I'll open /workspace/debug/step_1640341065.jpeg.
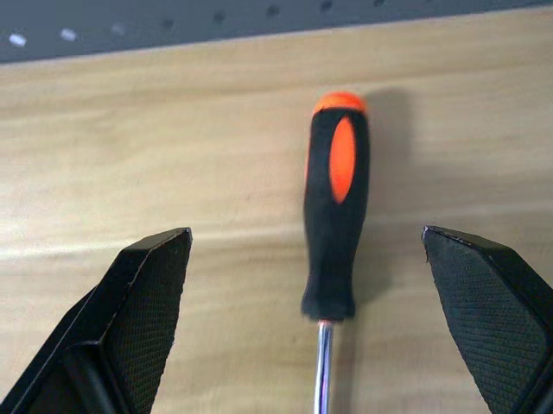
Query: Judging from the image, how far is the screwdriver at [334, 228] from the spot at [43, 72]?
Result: 7.6 inches
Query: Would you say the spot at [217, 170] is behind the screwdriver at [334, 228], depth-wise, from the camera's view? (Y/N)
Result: Y
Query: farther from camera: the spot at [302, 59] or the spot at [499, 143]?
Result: the spot at [302, 59]
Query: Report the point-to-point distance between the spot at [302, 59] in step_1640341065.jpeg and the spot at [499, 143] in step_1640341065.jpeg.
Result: 4.2 inches
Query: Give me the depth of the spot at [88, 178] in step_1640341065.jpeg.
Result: 7.0 inches
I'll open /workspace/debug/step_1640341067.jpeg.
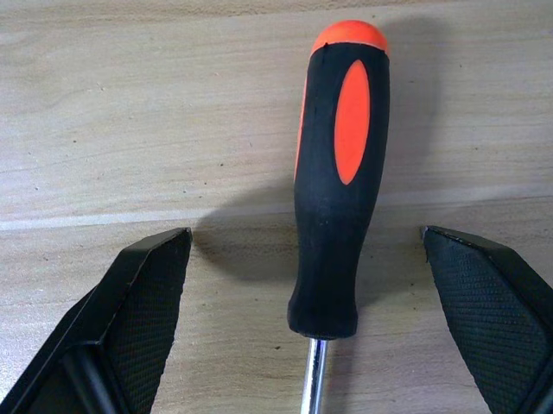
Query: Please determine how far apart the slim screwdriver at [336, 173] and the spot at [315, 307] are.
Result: 1.4 inches
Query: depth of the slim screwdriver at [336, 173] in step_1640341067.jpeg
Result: 3.4 inches
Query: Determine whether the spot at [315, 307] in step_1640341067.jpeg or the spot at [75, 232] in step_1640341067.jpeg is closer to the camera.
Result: the spot at [315, 307] in step_1640341067.jpeg
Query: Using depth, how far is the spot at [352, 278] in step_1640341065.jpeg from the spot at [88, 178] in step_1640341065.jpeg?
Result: 5.6 inches
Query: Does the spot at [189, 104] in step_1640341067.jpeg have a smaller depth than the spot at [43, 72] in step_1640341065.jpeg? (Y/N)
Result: Y
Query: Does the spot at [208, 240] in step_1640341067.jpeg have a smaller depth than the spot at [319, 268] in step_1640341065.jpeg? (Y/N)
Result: Y
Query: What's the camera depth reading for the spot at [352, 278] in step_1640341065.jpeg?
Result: 5.8 inches
